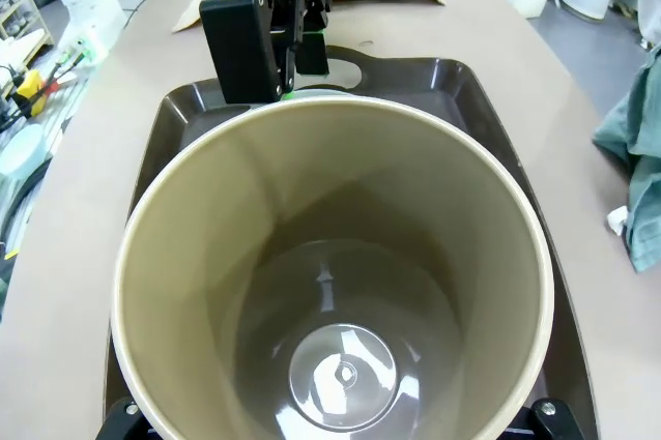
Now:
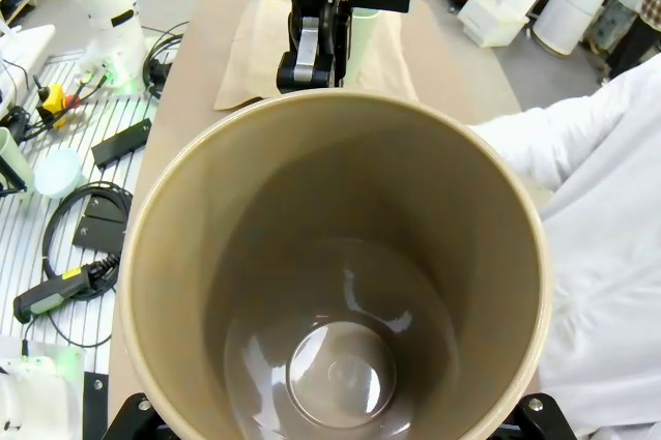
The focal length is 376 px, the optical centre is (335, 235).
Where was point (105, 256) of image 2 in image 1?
hidden
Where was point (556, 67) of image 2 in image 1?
[593, 32]
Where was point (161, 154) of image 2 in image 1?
[103, 85]
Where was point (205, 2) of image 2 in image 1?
out of view
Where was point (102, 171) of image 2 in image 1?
hidden
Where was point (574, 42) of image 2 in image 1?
[604, 7]
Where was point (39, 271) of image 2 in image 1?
out of view
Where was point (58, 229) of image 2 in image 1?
[19, 212]
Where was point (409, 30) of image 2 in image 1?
out of view
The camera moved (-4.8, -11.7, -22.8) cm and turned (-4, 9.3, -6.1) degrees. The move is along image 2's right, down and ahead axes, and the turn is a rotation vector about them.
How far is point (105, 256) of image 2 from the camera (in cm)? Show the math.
Same point in image 1: hidden, so can't triangulate
Depth by eye ≈ 59.9 cm
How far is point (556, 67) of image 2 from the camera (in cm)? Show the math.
Same point in image 1: (593, 32)
Lens distortion: too large to triangulate
Depth by eye ≈ 246.0 cm
